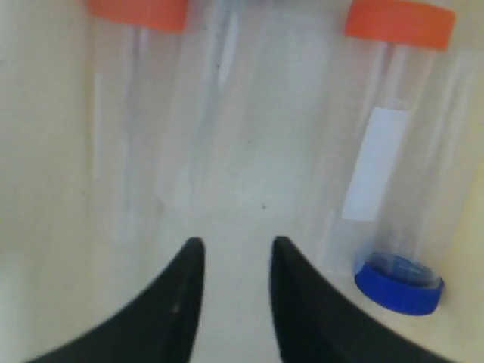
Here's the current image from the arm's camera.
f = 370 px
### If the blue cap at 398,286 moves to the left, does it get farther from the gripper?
No

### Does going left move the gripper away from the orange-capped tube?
Yes

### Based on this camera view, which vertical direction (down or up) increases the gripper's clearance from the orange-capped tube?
Down

